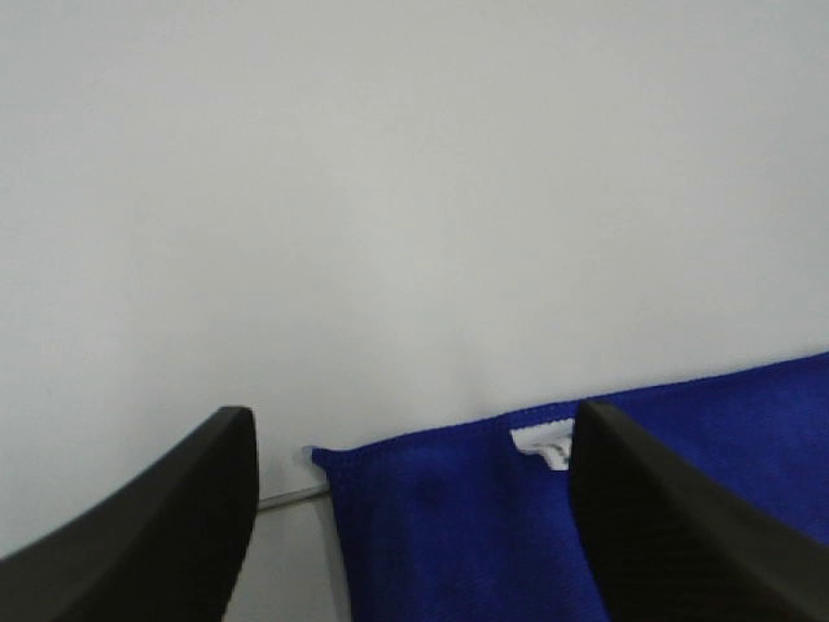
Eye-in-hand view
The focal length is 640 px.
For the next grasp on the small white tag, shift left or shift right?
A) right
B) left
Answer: A)
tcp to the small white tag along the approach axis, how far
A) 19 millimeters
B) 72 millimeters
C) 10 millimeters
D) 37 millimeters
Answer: B)
